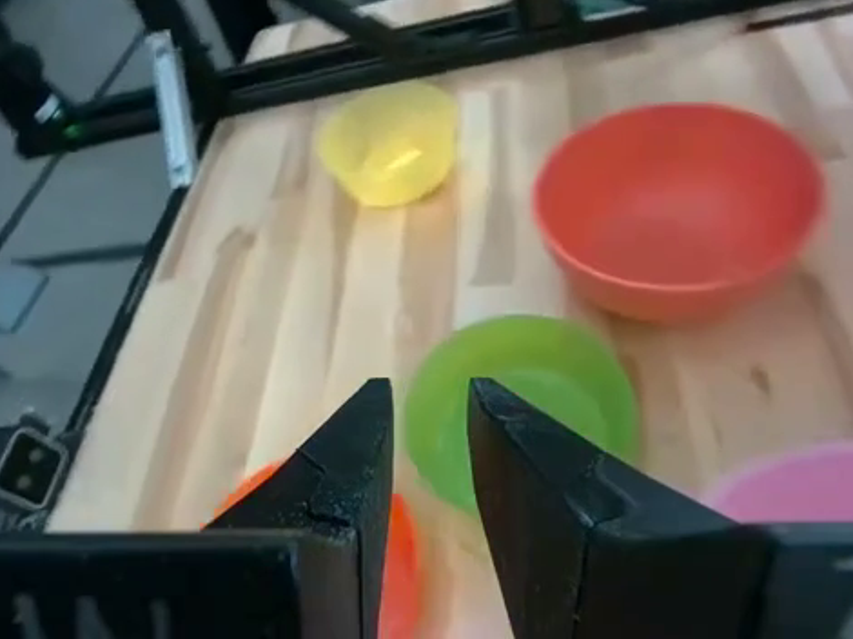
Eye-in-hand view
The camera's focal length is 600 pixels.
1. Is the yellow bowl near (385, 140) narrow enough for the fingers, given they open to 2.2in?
No
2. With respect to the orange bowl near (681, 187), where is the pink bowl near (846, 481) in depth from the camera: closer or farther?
Closer
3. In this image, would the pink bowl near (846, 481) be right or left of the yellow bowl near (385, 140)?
Right
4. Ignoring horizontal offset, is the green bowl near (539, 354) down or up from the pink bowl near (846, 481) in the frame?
Up
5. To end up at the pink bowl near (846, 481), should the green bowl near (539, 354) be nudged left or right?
Right
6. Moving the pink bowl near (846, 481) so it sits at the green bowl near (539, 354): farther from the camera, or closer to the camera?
Farther
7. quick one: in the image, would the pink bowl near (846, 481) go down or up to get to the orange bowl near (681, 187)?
Up
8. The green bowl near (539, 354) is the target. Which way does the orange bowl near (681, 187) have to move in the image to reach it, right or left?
Left
